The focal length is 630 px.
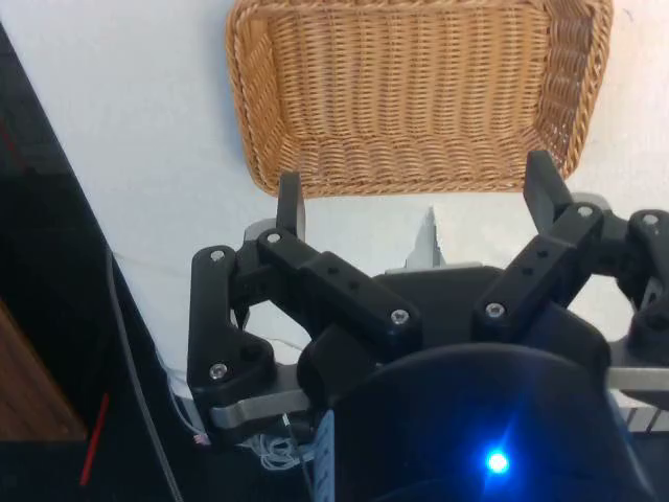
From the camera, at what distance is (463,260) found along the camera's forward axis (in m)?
0.745

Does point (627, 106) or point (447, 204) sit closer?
point (627, 106)

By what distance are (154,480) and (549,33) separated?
966 millimetres

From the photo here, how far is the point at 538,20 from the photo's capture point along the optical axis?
53.3 cm

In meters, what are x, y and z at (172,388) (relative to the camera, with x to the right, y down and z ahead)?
(-0.249, 0.192, 0.971)

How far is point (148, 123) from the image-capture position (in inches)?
24.50

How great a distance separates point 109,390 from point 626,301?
2.942 feet

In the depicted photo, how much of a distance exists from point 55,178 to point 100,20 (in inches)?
33.18

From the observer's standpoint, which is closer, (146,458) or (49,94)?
(49,94)

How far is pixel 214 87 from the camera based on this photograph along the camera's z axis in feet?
1.939

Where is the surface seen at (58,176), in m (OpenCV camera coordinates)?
(-0.568, -0.176, 1.307)

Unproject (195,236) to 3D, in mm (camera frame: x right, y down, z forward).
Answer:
(-162, -29, 731)

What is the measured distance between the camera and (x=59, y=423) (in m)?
1.090

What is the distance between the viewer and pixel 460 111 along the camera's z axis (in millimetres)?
594

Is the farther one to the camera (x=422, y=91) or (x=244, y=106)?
(x=422, y=91)

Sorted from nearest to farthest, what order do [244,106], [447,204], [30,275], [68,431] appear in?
[244,106], [447,204], [68,431], [30,275]

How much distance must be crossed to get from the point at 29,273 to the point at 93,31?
0.770 meters

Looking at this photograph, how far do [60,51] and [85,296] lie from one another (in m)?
0.763

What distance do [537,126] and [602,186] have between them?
0.119m

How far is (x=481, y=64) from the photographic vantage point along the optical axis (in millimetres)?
559

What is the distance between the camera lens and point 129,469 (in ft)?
3.716

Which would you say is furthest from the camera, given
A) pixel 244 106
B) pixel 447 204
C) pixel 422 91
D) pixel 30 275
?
pixel 30 275

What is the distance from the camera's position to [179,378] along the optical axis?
94.1cm
